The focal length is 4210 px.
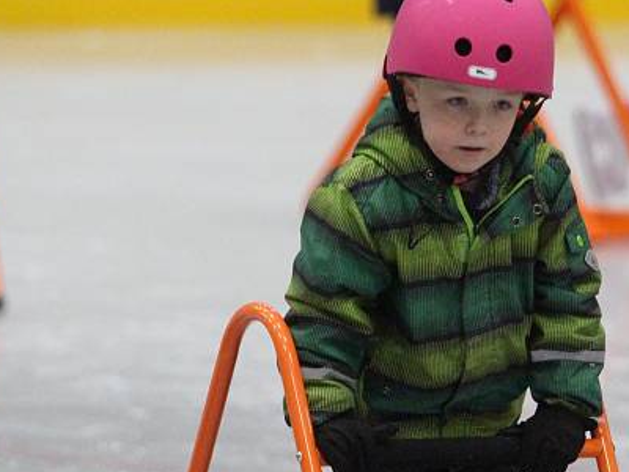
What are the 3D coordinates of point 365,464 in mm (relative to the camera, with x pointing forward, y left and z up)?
(5012, -61, -272)

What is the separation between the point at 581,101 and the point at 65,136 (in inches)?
180

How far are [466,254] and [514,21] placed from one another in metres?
0.32

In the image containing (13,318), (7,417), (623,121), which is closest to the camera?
(7,417)

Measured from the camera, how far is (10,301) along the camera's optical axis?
39.6ft

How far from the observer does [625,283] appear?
508 inches

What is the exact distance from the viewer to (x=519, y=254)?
5.33m

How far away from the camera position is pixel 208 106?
2339cm

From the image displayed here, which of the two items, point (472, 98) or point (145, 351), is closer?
point (472, 98)

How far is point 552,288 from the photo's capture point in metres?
5.36

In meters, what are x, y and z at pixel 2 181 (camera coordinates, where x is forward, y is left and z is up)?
(17.20, 1.27, 0.22)

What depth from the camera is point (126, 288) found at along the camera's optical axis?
12513 mm

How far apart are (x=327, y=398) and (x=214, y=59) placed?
78.2 ft

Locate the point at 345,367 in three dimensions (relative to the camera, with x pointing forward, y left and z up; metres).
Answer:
(5.18, -0.04, -0.16)

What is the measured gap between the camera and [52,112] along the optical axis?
2241 cm

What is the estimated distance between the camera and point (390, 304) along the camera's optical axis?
17.5ft

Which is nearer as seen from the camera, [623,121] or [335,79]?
[623,121]

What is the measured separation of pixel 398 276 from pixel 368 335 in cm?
8

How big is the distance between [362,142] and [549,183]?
0.24 m

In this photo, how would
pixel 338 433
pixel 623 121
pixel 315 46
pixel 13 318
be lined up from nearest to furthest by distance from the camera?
pixel 338 433 < pixel 13 318 < pixel 623 121 < pixel 315 46

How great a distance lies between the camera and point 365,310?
17.3ft

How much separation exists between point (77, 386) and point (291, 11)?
75.6 feet

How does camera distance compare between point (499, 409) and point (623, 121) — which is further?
point (623, 121)
